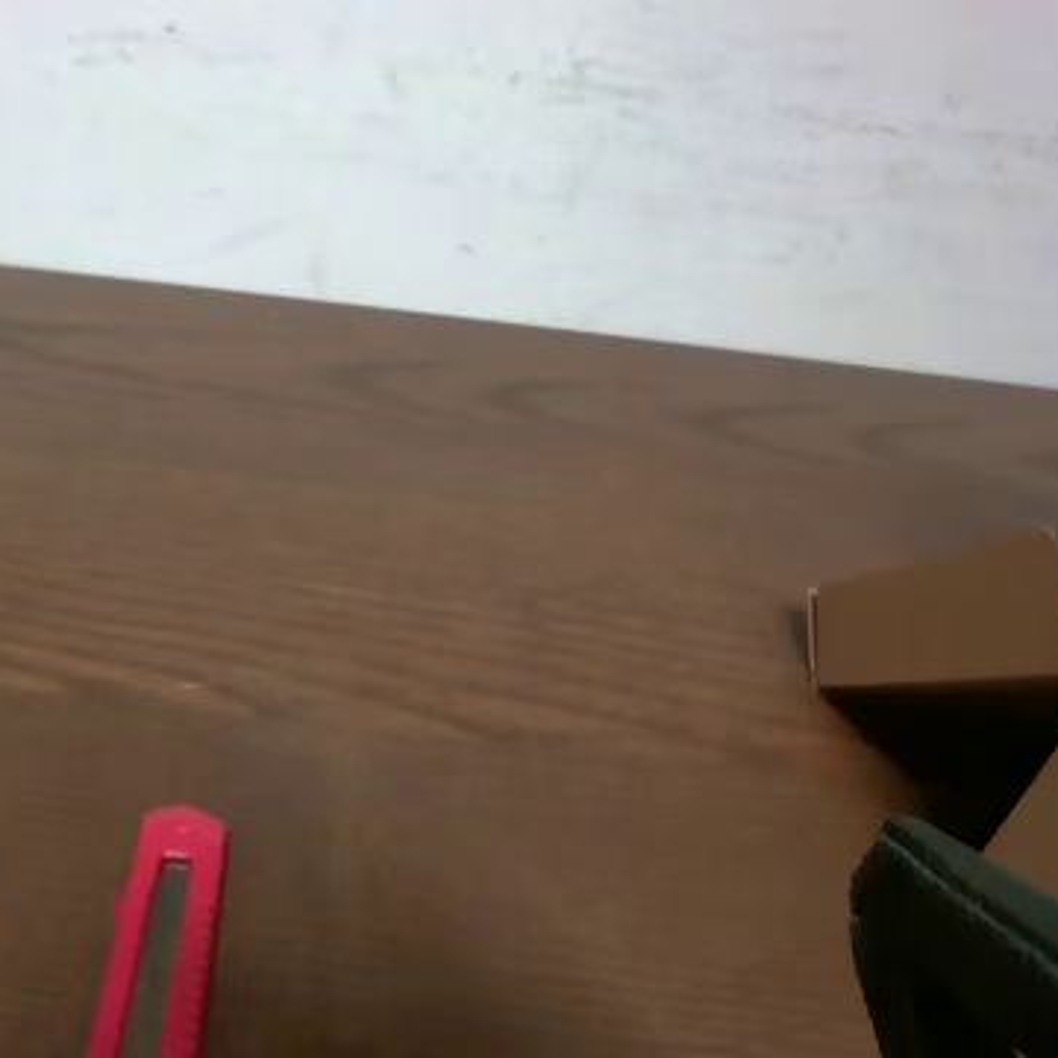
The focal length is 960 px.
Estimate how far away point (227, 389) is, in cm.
49.1
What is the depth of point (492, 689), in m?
0.335
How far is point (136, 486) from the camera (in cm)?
41.4
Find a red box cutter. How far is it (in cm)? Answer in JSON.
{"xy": [157, 983], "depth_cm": 23.4}
